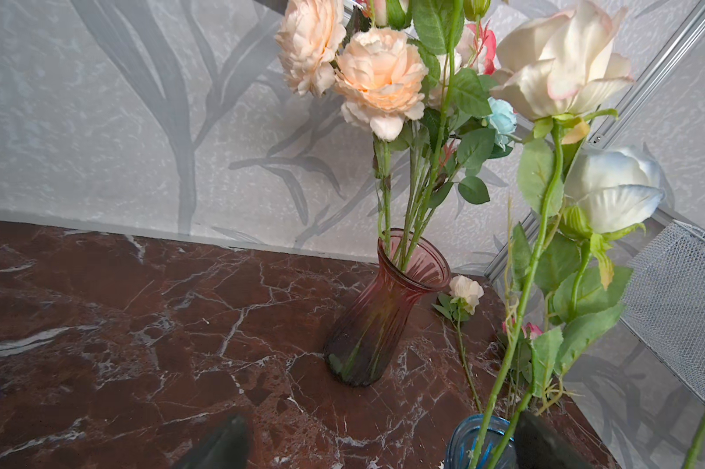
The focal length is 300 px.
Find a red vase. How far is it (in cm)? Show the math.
Position in the image: (398, 314)
Edges: (348, 384), (425, 239)
Size in pixels = sqrt((425 - 348)^2 + (384 - 239)^2) = 164 px
Actual size ≈ 22.4 cm
Depth = focal length * actual size / size in pixels = 300 * 22.4 / 164 = 41.0 cm
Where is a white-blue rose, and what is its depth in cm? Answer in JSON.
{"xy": [612, 191], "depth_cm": 19.4}
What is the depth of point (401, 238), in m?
0.371
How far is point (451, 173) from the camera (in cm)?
36.2
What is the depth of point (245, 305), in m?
0.466
